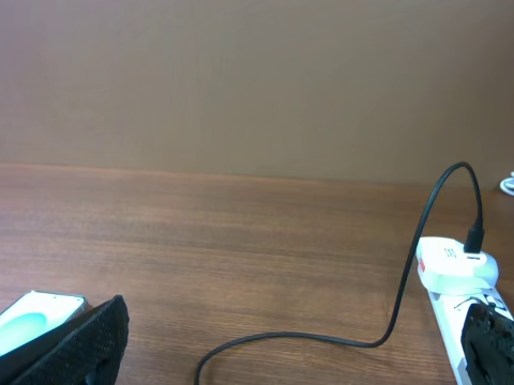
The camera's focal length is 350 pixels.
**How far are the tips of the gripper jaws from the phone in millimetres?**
roughly 345 mm

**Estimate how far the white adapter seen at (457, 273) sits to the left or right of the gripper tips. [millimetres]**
151 mm right

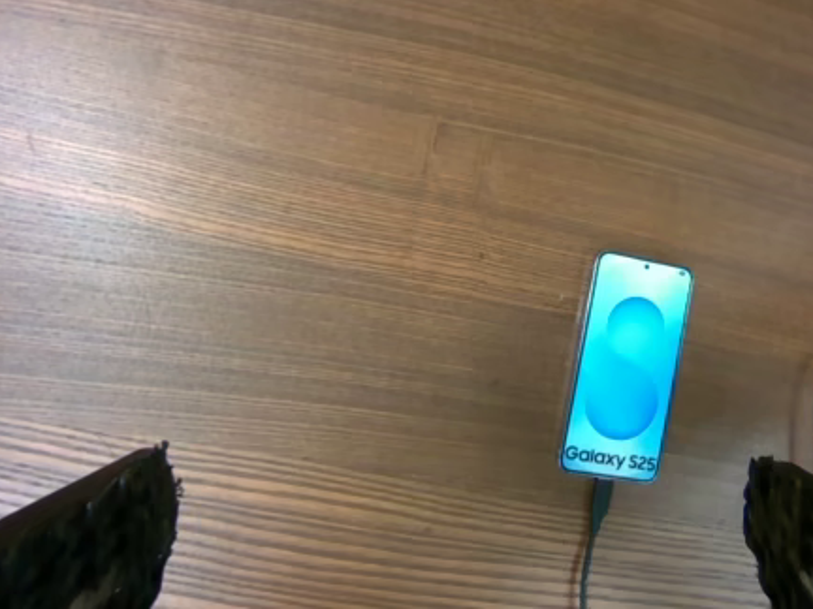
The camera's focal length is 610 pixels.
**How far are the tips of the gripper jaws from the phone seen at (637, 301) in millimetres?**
roughly 325 mm

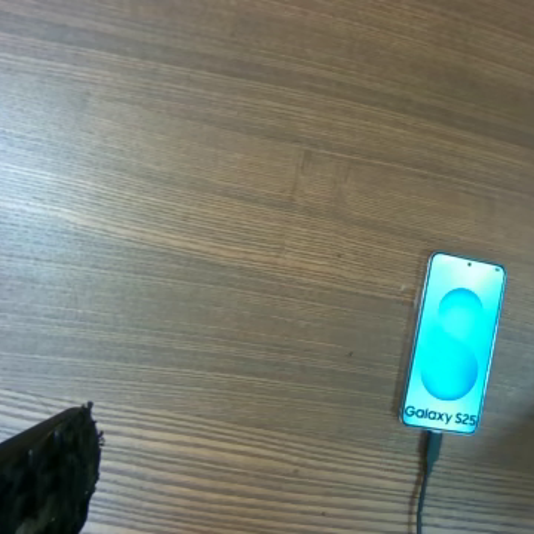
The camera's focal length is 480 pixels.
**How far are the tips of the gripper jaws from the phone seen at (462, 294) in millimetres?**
roughly 326 mm

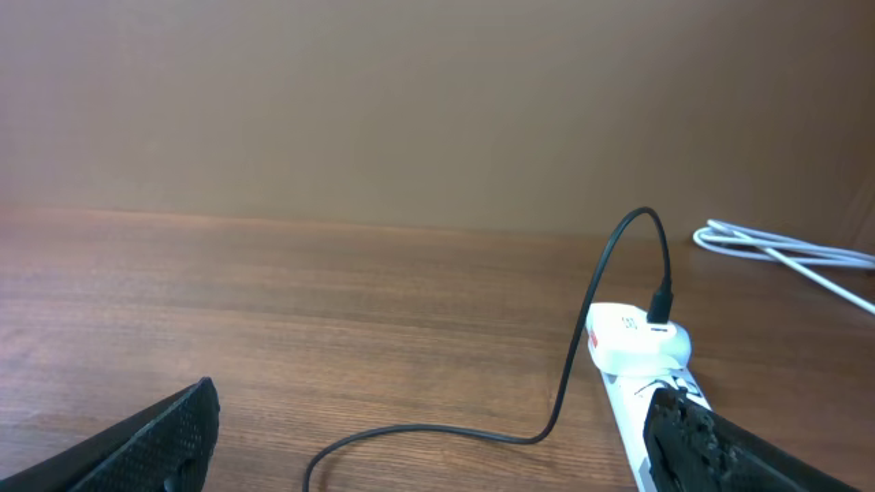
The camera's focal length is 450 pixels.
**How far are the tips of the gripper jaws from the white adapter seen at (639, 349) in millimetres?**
roughly 281 mm

